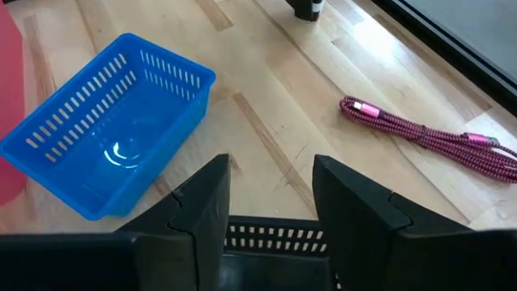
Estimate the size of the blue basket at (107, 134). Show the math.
Actual span ≈ 15.2 cm
Edge pixels: (52, 193), (164, 49)
Span in pixels = √((164 − 52)² + (193 − 49)²) = 182 px
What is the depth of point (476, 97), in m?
0.330
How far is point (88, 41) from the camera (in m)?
0.386
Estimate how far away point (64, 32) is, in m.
0.395
